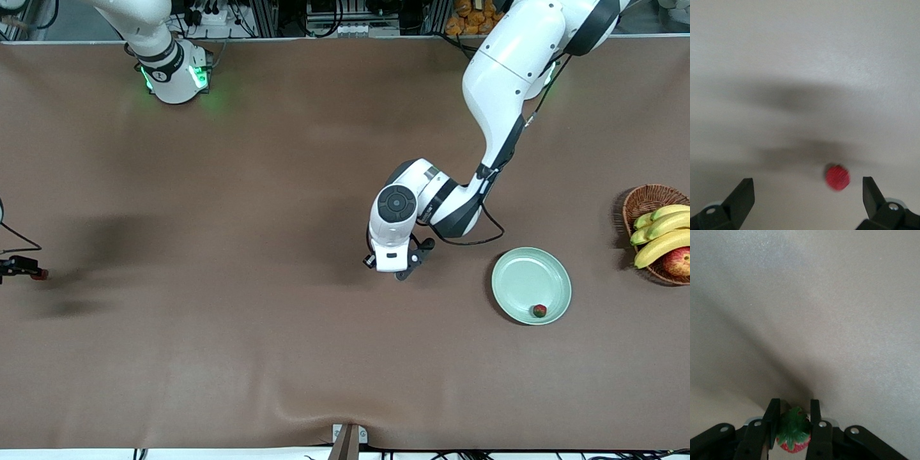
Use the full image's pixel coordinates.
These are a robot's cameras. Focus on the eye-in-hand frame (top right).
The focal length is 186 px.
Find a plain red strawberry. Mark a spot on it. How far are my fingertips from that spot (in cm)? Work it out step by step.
Where the fingertips would meet: at (808, 183), depth ≈ 16.4 cm
Plain red strawberry: at (837, 177), depth ≈ 23.7 cm
Forward = object depth - fingertip depth = 23.7 - 16.4 = 7.3 cm
Right of the fingertips ≈ 3.2 cm
Down from the fingertips ≈ 1.9 cm
Distance = √(forward² + right² + down²) = √(7.3² + 3.2² + 1.9²) = 8.2 cm
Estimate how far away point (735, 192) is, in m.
0.13
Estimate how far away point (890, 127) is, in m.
0.24
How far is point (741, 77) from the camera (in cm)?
23.1
